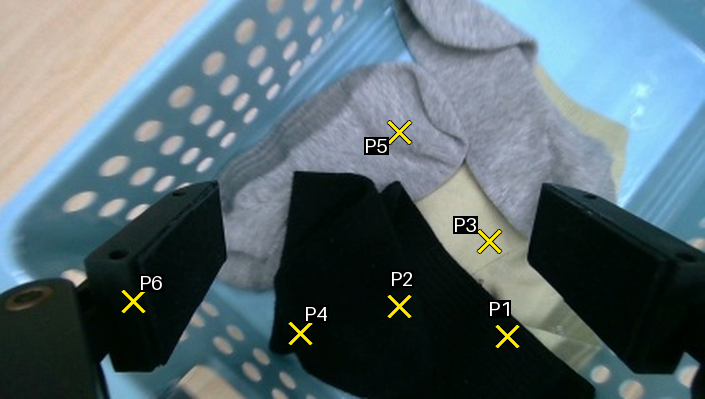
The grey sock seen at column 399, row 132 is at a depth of 17.7 centimeters.
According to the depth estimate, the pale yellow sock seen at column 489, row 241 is 17.7 centimeters from the camera.
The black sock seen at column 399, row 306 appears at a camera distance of 14.7 centimeters.
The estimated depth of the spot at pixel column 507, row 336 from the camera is 16.0 centimeters.
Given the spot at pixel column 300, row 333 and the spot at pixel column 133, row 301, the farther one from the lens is the spot at pixel column 300, row 333.
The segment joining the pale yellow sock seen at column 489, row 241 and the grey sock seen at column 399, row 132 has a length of 7.0 centimeters.
